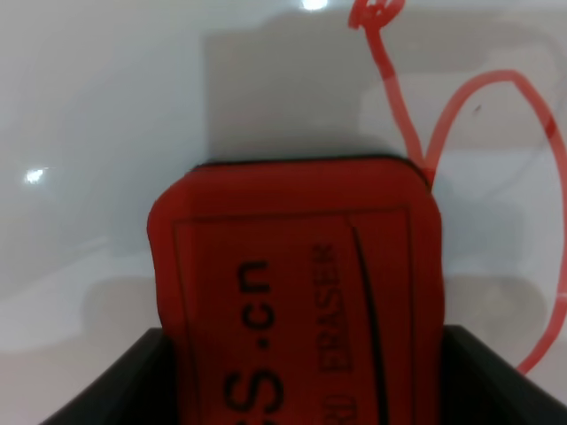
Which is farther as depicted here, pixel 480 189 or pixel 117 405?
pixel 480 189

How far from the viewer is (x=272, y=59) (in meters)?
0.108

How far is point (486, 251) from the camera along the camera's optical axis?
12.3cm

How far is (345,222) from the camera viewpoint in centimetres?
10.0

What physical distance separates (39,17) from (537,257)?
118 mm

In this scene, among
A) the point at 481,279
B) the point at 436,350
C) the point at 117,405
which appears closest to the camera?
the point at 117,405

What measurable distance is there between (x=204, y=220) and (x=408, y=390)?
5.1 cm

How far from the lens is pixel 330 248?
0.100 m

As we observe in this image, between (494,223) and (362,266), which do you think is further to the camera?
(494,223)

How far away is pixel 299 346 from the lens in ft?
0.335

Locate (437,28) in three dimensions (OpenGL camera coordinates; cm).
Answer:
(3.1, 3.6, -10.8)

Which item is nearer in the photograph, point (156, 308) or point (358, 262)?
point (358, 262)

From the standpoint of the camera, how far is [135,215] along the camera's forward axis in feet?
0.394

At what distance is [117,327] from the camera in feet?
0.424

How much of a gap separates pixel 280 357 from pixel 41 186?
0.063 m

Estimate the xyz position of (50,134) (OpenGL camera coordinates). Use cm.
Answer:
(-4.8, 1.6, -11.3)

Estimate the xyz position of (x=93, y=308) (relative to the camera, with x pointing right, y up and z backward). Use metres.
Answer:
(-0.044, -0.023, -0.128)

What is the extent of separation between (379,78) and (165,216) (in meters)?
0.051

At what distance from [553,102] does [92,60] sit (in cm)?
9.4

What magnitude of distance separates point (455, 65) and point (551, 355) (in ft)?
0.242

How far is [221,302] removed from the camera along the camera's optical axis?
0.334ft

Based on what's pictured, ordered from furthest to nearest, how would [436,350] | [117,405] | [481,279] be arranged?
[481,279] > [436,350] > [117,405]

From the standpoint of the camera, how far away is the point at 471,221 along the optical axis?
0.121 meters
